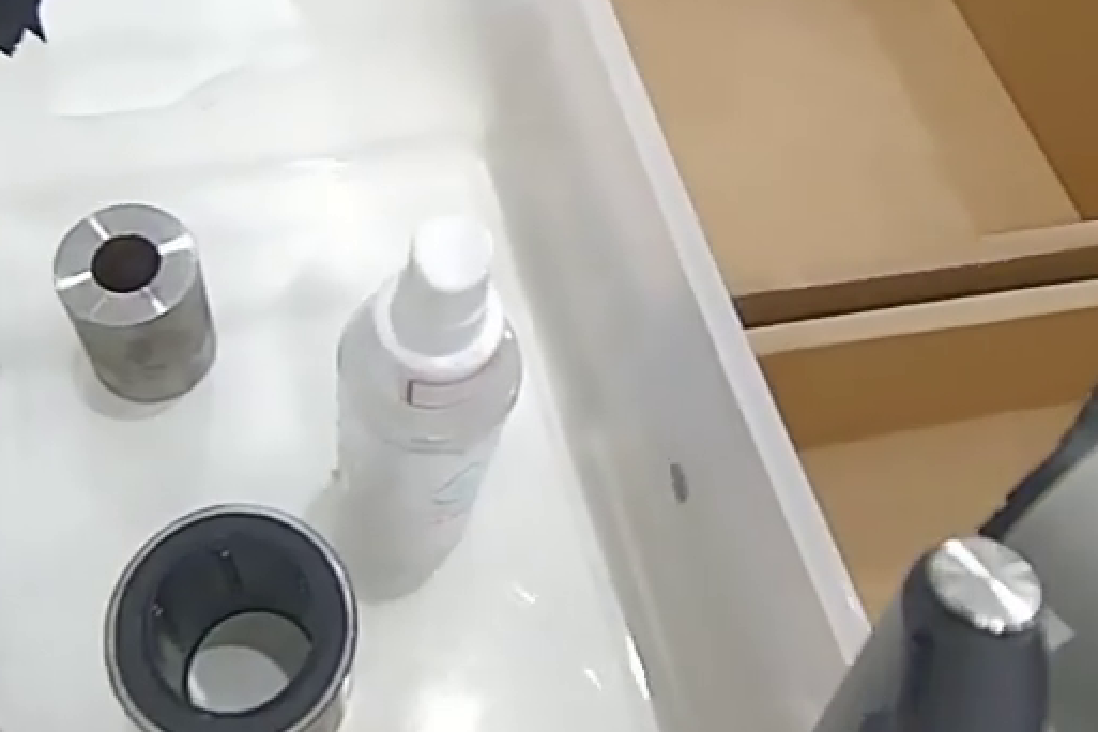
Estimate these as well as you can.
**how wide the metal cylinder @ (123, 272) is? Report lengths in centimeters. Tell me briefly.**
About 3.4 cm.

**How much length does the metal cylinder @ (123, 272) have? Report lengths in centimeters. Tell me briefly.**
close to 5.8 cm

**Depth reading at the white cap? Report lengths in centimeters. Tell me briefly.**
I'd say 18.2 cm.

